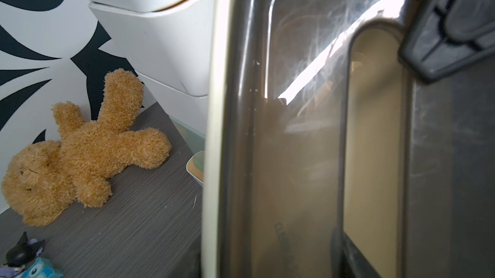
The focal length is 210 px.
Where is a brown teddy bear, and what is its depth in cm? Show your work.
Pixel: (57, 173)
Edges: (53, 107), (107, 198)
Size in the image = √((107 − 53)² + (198 − 107)²) = 106 px
Physical size ≈ 21.0 cm
Distance from the camera = focal length × physical size / size in the image = 210 × 21.0 / 106 = 41.6 cm
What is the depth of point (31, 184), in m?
0.363
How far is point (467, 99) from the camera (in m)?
0.084
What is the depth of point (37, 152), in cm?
38.1
